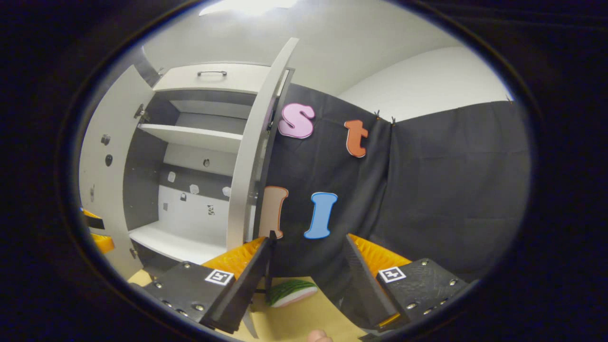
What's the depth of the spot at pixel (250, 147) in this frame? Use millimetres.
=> 136 millimetres
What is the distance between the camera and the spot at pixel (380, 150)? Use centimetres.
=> 89.4 centimetres
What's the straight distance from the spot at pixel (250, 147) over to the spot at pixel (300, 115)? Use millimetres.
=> 707 millimetres
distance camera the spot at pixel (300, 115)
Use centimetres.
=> 76.1 centimetres
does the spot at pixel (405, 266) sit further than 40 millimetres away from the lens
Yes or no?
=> Yes
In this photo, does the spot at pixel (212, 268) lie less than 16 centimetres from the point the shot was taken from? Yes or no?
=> Yes
